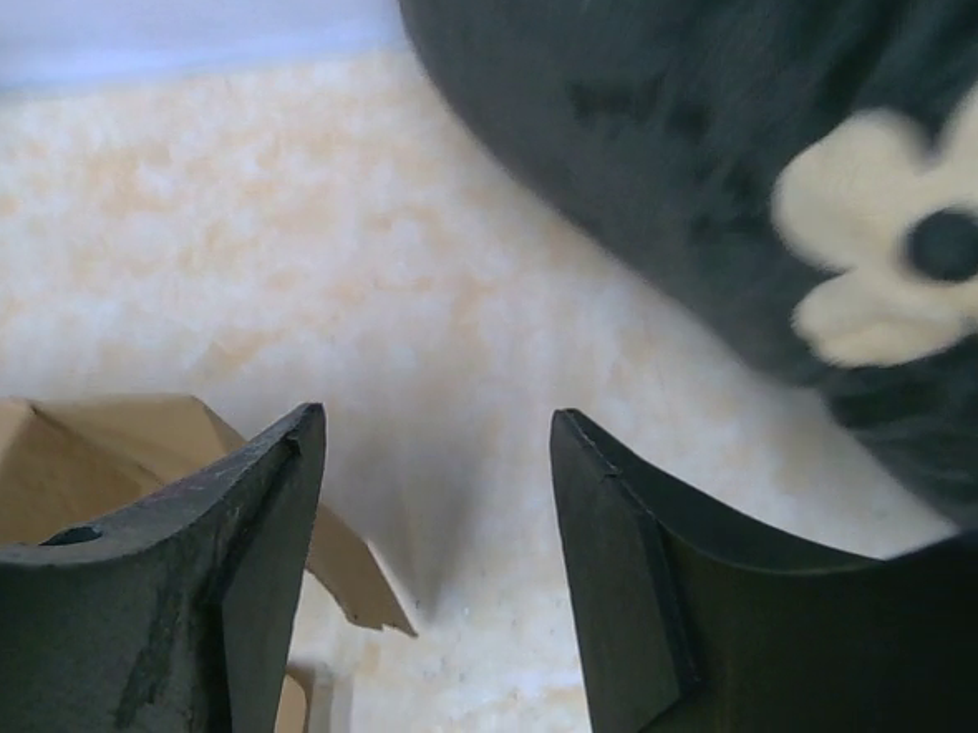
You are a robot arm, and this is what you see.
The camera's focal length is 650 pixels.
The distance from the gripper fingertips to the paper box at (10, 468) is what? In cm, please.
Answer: 15.6 centimetres
